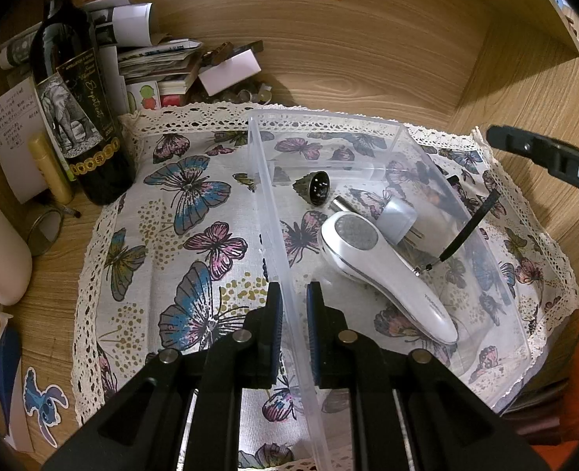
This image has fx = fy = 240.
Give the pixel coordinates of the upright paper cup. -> No upright paper cup visible.
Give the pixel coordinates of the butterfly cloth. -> <202, 211>
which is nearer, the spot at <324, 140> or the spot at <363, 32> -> The spot at <324, 140>.
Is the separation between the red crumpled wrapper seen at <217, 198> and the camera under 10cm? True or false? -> Not in view.
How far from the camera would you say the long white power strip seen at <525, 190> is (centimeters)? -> Long white power strip not found.
